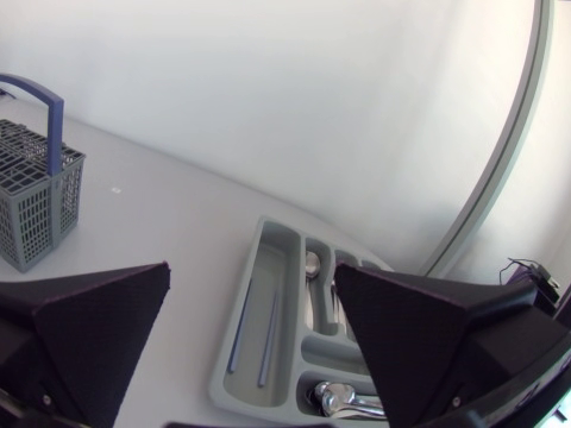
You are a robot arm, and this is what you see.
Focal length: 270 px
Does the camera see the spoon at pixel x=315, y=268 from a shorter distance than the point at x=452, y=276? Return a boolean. True
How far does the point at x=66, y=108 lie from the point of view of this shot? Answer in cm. About 60.7 centimeters.
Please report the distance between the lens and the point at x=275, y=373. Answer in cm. About 28.7 centimeters.
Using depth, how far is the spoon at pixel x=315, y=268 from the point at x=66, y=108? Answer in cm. About 87.9 centimeters.
